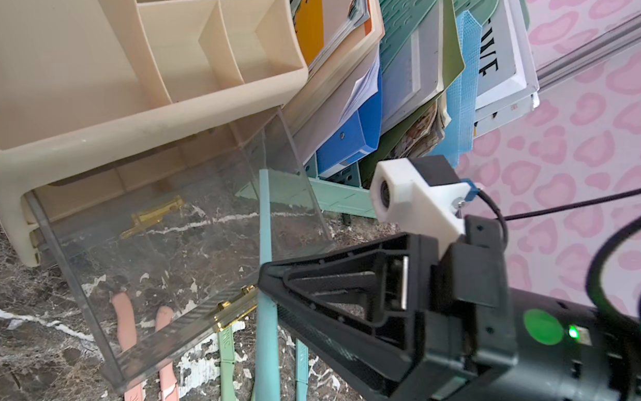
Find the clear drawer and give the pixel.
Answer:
[174,346]

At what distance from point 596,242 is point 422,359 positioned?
795 mm

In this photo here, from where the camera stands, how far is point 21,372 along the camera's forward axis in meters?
0.281

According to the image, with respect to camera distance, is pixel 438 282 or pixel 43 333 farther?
pixel 43 333

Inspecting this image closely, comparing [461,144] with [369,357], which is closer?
[369,357]

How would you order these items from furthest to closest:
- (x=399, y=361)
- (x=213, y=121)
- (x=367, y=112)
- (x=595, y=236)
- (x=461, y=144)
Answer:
(x=595, y=236) → (x=367, y=112) → (x=461, y=144) → (x=213, y=121) → (x=399, y=361)

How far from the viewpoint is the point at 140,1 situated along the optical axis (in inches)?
8.87

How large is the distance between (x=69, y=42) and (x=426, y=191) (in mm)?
213

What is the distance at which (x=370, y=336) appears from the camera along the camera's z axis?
0.150 m

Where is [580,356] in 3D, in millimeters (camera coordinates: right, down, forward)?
(105, 61, 153)

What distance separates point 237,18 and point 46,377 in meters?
0.352

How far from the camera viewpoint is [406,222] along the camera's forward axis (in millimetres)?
214

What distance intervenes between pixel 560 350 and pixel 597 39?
0.820 meters

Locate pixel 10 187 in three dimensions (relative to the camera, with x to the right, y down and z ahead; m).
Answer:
(-0.142, -0.006, 0.142)

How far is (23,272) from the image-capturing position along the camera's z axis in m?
0.306

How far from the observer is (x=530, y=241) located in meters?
0.840

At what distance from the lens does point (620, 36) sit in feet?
2.475

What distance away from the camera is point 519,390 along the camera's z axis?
0.472 ft
